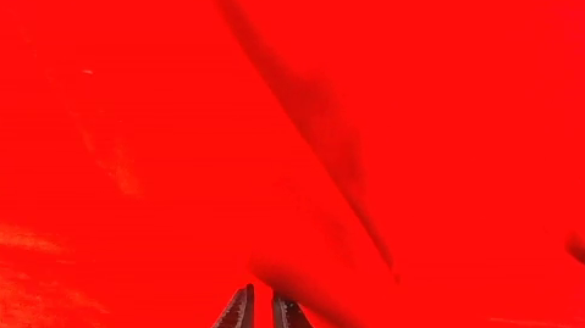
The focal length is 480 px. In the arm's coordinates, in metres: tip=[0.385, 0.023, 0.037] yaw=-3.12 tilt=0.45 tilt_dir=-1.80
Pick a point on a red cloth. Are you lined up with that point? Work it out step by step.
Red cloth: pixel (98, 110)
Going straight down, the gripper lands at: (256, 275)
Error right in the picture ≈ -0.045 m
Error up in the picture ≈ 0.058 m
Picture right, in the arm's axes = (cos(yaw), sin(yaw)) = (cos(-3.12), sin(-3.12)) = (-1.000, -0.022)
Picture up, in the arm's axes = (-sin(yaw), cos(yaw)) = (0.022, -1.000)
Move = error right * picture right + error up * picture up = -0.045 * (-1.000, -0.022) + 0.058 * (0.022, -1.000) = (0.046, -0.057) m
Goal = tip + move = (0.385, 0.023) + (0.046, -0.057) = (0.431, -0.034) m
Distance to move = sqrt(0.046^2 + (-0.057)^2) = 0.073 m
Lined up (within 0.02 m)? 0.073 >= 0.02, so no
